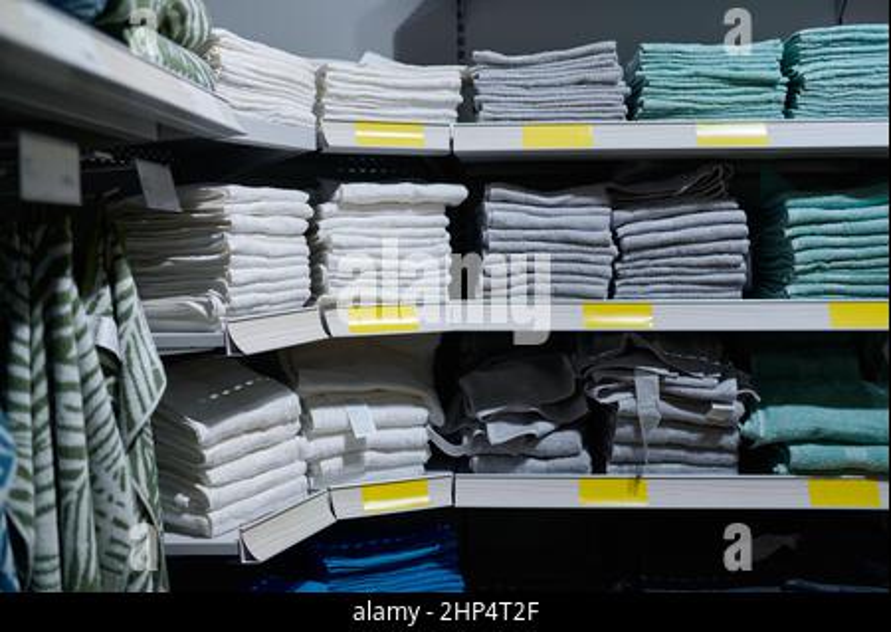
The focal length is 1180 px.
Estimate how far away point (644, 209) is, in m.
2.21
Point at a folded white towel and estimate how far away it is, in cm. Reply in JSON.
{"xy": [226, 492], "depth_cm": 187.6}
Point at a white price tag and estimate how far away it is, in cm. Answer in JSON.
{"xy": [48, 171], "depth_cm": 147.9}
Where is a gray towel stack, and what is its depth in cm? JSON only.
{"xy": [666, 403], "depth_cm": 220.9}
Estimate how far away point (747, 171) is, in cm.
241.2
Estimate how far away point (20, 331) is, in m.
1.51
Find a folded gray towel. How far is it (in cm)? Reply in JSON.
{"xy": [531, 464], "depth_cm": 221.1}
